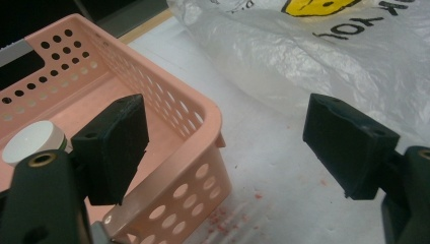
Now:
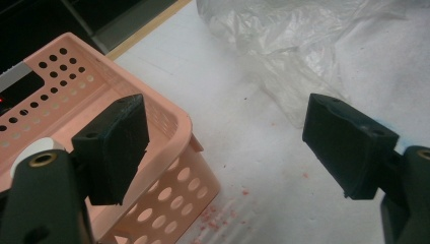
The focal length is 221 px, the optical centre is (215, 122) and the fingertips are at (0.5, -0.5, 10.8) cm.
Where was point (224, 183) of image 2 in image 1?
[235, 184]
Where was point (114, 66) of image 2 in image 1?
[127, 50]
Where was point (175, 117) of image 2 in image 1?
[201, 106]
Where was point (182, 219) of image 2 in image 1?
[191, 219]
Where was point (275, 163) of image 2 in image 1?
[291, 167]
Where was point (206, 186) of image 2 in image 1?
[220, 186]
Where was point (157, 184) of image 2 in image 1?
[175, 179]
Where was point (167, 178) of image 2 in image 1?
[186, 174]
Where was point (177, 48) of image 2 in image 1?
[188, 42]
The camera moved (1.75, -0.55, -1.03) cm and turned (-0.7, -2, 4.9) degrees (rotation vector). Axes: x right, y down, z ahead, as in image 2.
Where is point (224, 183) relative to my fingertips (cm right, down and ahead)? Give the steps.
Same point in image 1: (235, 184)
Lens distortion: small
Without the rotation = (235, 184) rotated by (0.7, 2, -4.9) degrees = (248, 179)
Parallax in x = 248 − 224 = 24 px
Pixels from centre = 248 − 215 = 33 px
Depth = (focal length × move right − pixels from centre × move ahead) / parallax = (221 × 1.75 − 33 × (-1.03)) / 24 = (386.75 − (-33.99)) / 24 = 420.74 / 24 = 17.5 cm
Right of the camera = (x − centre x) × depth / focal length = (224 − 215) × 17.5 / 221 = 0.7 cm
Down from the camera = (y − centre y) × depth / focal length = (183 − 122) × 17.5 / 221 = 4.8 cm
Offset = (right, down, depth) − fingertips = (0.7, 4.8, 17.5) − (0.5, -0.5, 10.8) = (0.2, 5.3, 6.7) cm
Between the fingers? no
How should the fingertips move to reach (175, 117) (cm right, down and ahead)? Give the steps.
Same point in image 1: (201, 106)
Lens distortion: small
Without the rotation = (201, 106) rotated by (0.7, 2, -4.9) degrees = (207, 104)
Parallax in x = 207 − 175 = 32 px
Pixels from centre = 207 − 215 = -8 px
Depth = (focal length × move right − pixels from centre × move ahead) / parallax = (221 × 1.75 − (-8) × (-1.03)) / 32 = (386.75 − 8.24) / 32 = 378.51 / 32 = 11.8 cm
Right of the camera = (x − centre x) × depth / focal length = (175 − 215) × 11.8 / 221 = -2.1 cm
Down from the camera = (y − centre y) × depth / focal length = (117 − 122) × 11.8 / 221 = -0.3 cm
Offset = (right, down, depth) − fingertips = (-2.1, -0.3, 11.8) − (0.5, -0.5, 10.8) = (-2.6, 0.2, 1.0) cm
Between the fingers? maybe
